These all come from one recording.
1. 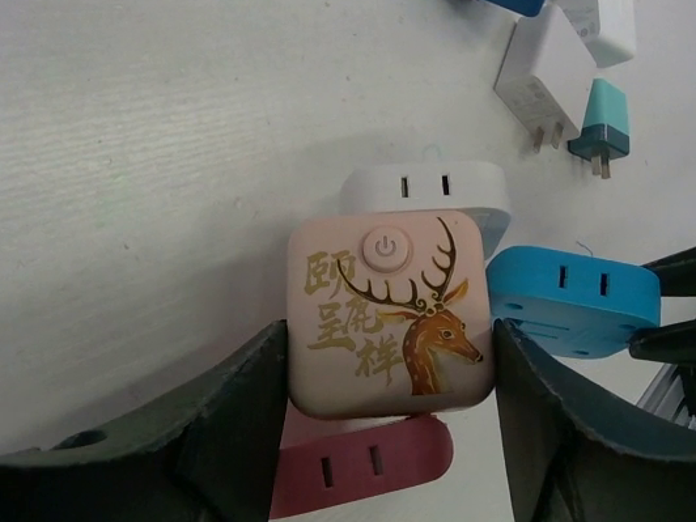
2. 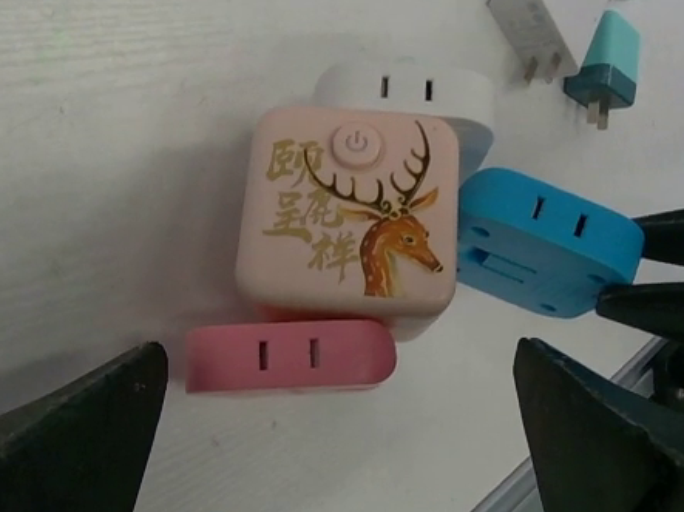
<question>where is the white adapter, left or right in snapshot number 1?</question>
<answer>Right.</answer>
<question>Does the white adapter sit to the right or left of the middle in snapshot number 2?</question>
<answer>Right.</answer>
